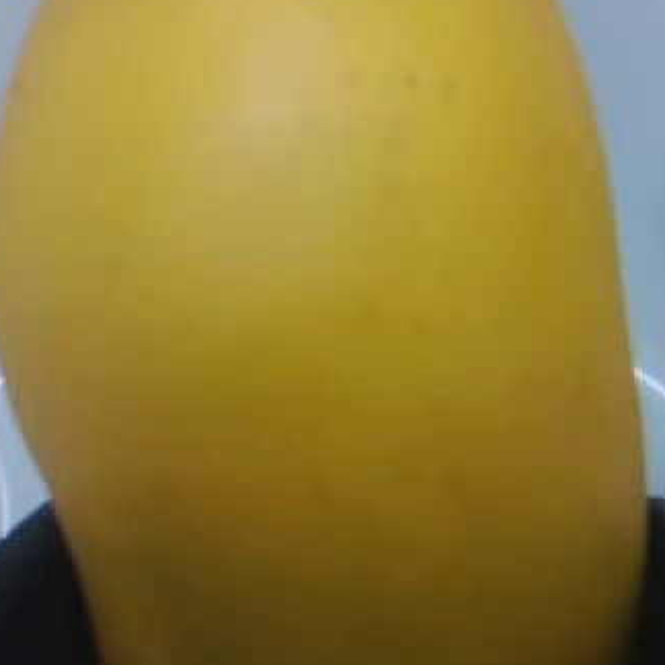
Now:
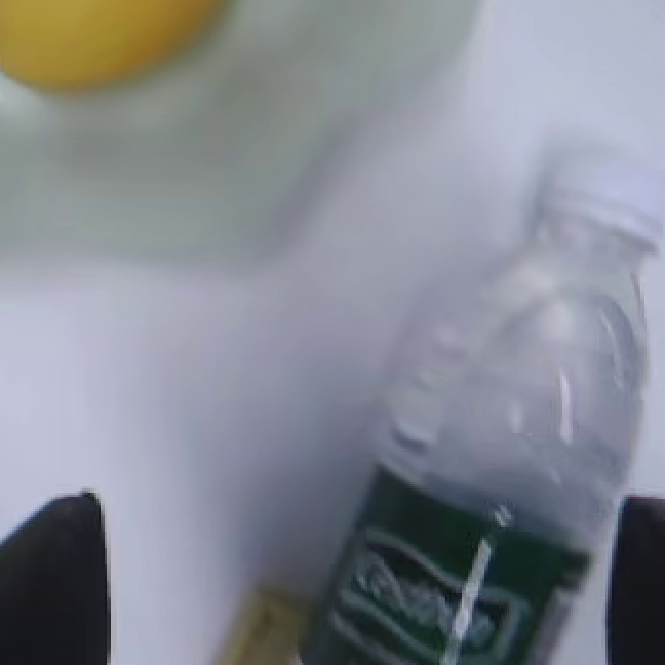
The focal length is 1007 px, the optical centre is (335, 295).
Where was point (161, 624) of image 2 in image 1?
out of view
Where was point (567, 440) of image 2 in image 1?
out of view
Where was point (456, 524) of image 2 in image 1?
out of view
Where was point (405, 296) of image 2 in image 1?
out of view
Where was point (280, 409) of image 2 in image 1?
out of view
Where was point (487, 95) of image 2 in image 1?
out of view
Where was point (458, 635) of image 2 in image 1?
out of view
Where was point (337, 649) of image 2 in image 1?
out of view
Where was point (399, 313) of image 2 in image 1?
out of view
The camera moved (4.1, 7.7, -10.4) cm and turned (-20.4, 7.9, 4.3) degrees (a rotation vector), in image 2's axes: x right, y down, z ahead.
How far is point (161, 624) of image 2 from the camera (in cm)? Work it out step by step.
In image 1: out of view, so can't triangulate
Depth: about 28.0 cm
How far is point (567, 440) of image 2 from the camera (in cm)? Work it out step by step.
In image 1: out of view, so can't triangulate
Depth: about 23.8 cm
